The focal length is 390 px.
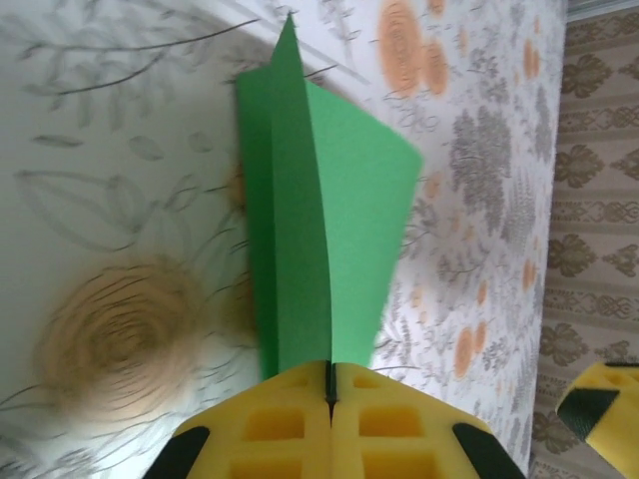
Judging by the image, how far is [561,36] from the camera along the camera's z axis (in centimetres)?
53.6

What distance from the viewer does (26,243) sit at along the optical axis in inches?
3.02

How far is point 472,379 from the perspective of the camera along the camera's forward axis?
1.048ft

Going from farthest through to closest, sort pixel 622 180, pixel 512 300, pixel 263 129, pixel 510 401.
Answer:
pixel 622 180 → pixel 510 401 → pixel 512 300 → pixel 263 129

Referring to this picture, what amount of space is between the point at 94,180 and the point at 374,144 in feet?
0.381

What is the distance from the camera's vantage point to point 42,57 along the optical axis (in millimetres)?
77

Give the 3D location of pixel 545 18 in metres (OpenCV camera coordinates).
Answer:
(0.258, -0.257, 0.446)

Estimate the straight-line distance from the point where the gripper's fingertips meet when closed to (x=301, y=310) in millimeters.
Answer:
21

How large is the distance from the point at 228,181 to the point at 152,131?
25mm

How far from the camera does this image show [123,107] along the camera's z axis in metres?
0.089

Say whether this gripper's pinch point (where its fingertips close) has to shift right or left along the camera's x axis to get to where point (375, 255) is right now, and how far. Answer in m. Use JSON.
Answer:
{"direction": "right", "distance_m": 0.022}

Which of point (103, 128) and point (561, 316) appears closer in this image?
point (103, 128)

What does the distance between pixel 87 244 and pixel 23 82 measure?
1.34 inches

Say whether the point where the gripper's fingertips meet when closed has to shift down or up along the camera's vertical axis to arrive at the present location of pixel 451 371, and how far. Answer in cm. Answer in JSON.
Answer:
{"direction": "down", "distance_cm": 6.0}

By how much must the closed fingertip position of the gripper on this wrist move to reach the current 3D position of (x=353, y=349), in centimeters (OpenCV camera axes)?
(1.2, 1.4, 7.6)

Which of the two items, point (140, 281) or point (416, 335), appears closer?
point (140, 281)

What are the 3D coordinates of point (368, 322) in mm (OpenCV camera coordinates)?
(21, 38, 179)

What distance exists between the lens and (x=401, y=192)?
195mm

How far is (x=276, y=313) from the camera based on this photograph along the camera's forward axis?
0.128 metres

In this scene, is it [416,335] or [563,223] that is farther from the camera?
[563,223]

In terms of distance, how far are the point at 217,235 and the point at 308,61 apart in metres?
0.071

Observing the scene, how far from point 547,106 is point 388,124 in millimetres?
414

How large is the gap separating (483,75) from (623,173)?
0.424m

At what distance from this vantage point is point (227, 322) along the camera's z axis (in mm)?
117

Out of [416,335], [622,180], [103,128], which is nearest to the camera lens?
[103,128]

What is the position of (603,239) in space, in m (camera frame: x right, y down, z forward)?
(0.420, 0.000, 0.575)

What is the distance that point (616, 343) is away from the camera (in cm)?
55.9
